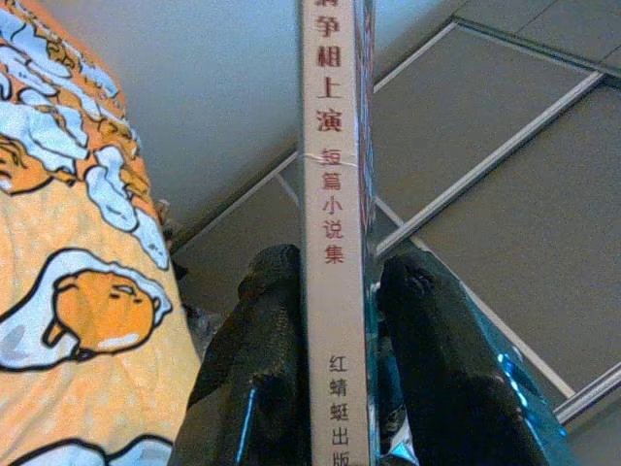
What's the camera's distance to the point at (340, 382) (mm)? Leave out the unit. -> 63
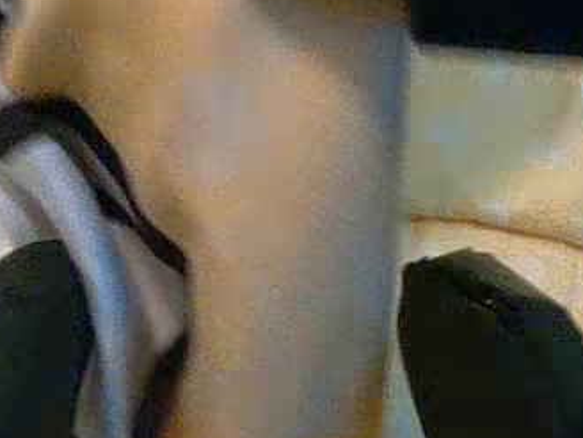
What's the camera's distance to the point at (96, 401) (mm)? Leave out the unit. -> 99
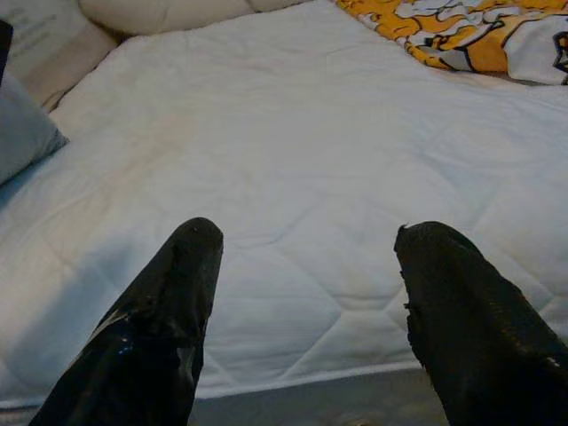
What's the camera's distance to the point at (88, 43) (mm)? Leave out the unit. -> 970
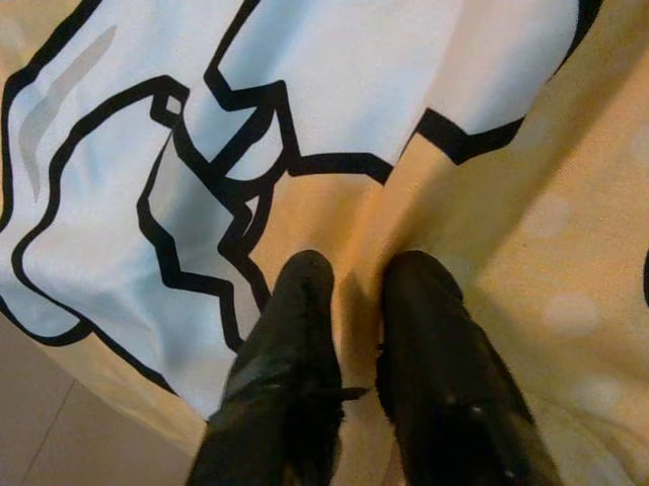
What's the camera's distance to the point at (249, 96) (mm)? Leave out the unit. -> 121
